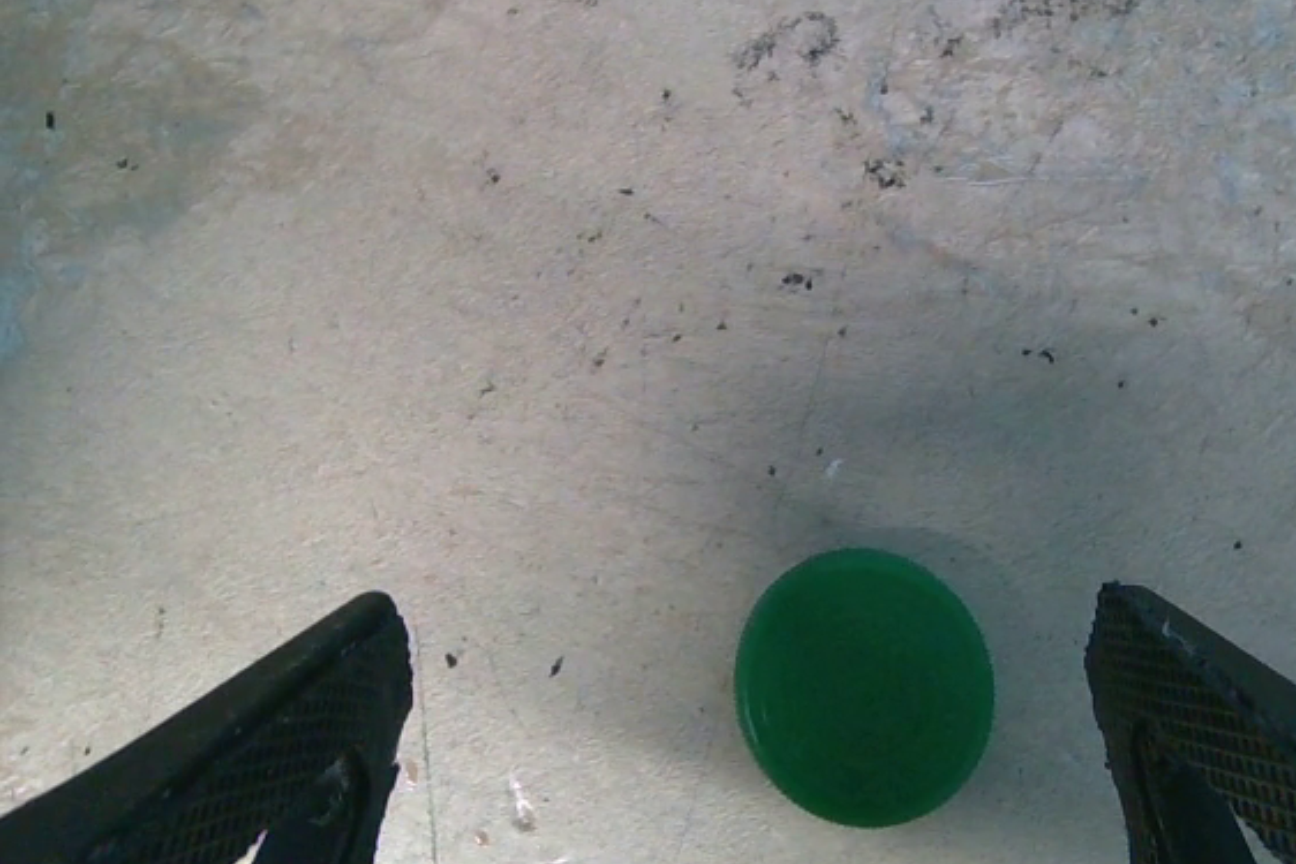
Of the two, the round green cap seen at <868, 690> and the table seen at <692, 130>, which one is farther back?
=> table
